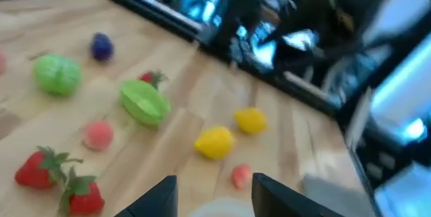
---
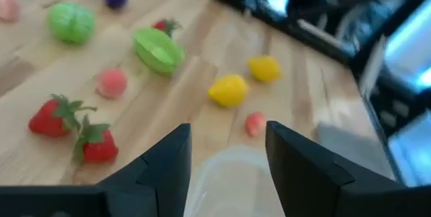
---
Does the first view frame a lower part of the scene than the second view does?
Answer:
No.
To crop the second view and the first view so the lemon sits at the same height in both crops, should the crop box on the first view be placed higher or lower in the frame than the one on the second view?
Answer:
Lower.
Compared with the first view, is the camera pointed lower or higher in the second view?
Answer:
Lower.
